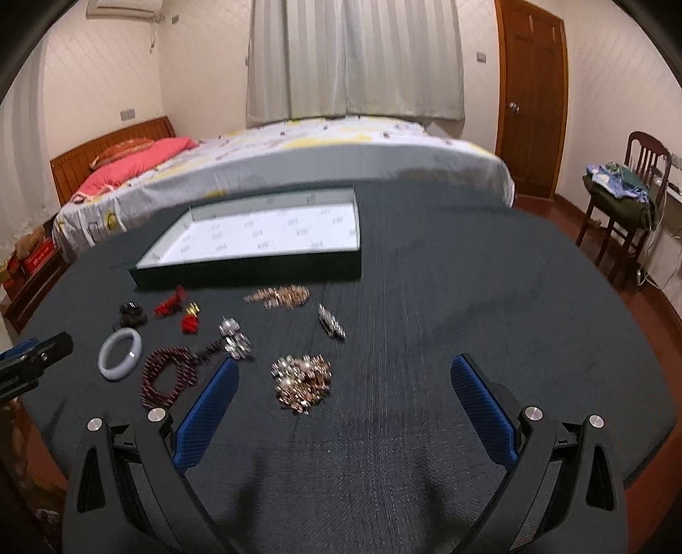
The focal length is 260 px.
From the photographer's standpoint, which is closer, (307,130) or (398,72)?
(307,130)

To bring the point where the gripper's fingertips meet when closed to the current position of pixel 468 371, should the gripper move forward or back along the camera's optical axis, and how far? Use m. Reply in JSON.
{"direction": "back", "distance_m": 0.038}

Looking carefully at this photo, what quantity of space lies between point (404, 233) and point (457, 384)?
27.6 centimetres

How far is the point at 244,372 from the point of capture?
196 millimetres

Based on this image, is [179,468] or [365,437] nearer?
[179,468]

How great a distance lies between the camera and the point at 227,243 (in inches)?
14.27

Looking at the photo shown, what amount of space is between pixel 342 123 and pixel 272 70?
870 millimetres

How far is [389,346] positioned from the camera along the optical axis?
0.209 metres

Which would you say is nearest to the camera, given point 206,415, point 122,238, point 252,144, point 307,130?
point 206,415

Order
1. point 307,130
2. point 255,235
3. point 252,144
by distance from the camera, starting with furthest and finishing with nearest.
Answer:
1. point 307,130
2. point 252,144
3. point 255,235

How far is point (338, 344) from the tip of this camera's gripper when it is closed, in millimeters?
87

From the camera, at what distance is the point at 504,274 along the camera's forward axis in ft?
0.889

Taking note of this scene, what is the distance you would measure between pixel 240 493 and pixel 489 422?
0.154 metres

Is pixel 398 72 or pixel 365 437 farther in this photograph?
pixel 398 72

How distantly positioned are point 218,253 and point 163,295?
0.336 feet

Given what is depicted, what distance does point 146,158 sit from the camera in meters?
1.036

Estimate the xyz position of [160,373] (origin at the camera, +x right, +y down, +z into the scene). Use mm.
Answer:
(-172, 82, 190)

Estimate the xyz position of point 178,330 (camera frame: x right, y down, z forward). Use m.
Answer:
(-0.175, 0.047, 0.233)

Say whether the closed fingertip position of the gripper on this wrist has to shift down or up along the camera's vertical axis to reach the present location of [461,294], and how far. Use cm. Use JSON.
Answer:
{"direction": "up", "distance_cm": 2.8}

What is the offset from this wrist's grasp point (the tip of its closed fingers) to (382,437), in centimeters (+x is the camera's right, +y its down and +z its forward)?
(2.4, 6.3, 2.1)

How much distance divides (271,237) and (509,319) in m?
0.321

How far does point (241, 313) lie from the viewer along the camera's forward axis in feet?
0.817

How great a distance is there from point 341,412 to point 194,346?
153 millimetres

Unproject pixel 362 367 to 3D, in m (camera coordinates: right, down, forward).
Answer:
(0.014, 0.063, 0.195)

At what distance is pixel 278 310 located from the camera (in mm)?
250

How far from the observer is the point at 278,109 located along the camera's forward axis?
5.292 ft

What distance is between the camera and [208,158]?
0.784 m
